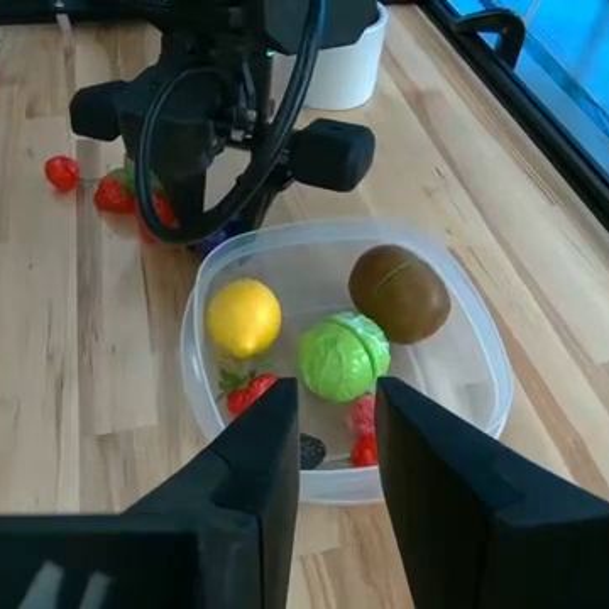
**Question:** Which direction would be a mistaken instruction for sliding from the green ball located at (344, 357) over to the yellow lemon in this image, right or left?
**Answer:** right

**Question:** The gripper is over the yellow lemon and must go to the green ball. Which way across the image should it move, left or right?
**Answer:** right

